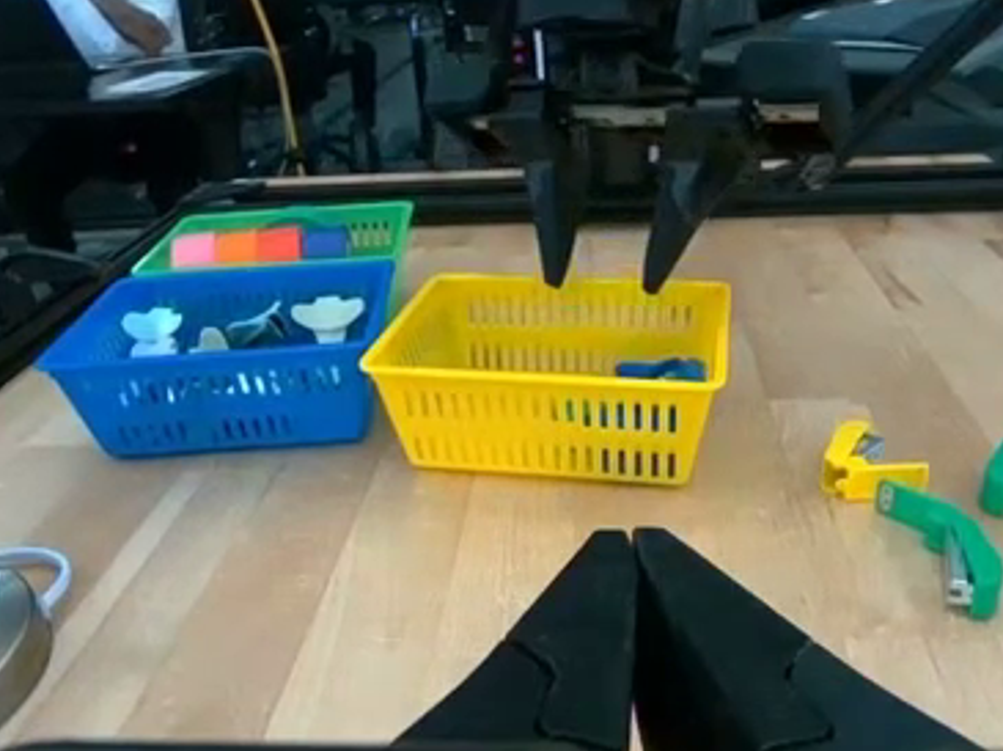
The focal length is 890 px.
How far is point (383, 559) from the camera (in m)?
0.349
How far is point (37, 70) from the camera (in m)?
2.078
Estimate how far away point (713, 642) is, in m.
0.074
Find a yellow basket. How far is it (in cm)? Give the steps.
Position in the image: (548, 386)
Edge pixels: (366, 371), (723, 384)
Size in the image = √((723 − 366)² + (384 − 371)²) = 357 px
Actual size ≈ 14.7 cm
Depth = focal length × actual size ÷ size in the image = 890 × 14.7 ÷ 357 = 36.6 cm
